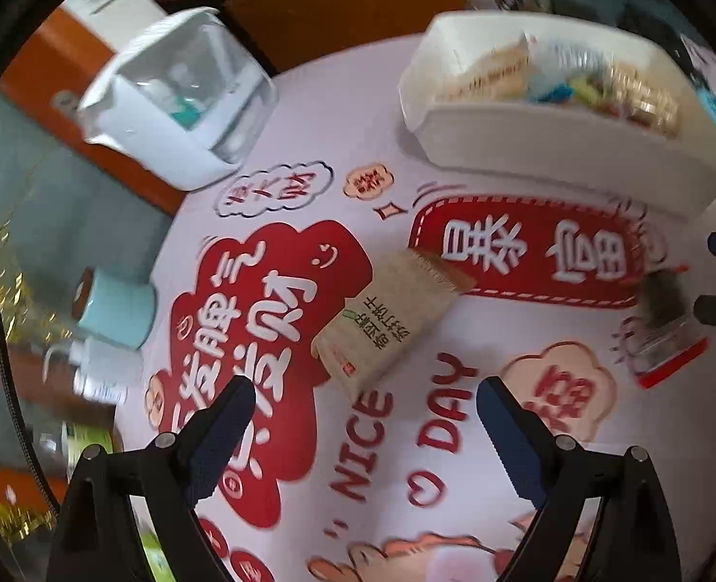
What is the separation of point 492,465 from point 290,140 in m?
0.468

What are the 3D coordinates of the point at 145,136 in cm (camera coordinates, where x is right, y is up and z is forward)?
(-31.5, 23.1, 30.9)

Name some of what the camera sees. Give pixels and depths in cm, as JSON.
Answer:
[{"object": "tan cracker pack", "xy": [389, 320], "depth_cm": 22.0}]

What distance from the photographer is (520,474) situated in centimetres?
6.6

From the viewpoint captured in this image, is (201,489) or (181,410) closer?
(201,489)

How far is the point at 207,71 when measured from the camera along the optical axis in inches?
13.43

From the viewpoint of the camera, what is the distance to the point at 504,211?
8.93 inches

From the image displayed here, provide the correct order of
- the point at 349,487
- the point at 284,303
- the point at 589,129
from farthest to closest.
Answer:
the point at 284,303, the point at 349,487, the point at 589,129

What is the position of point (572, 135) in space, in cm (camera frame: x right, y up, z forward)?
(15.5, 11.6, 15.2)

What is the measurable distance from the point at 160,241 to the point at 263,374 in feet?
1.441

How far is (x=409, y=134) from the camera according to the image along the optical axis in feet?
1.006

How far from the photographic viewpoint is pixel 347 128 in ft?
1.171

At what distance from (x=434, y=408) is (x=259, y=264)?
24.0cm

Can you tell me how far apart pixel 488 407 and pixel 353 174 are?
28.6cm

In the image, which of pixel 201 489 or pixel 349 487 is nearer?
pixel 201 489

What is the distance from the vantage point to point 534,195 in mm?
219

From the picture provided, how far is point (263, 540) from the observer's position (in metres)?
0.201

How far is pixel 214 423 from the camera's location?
0.078 meters
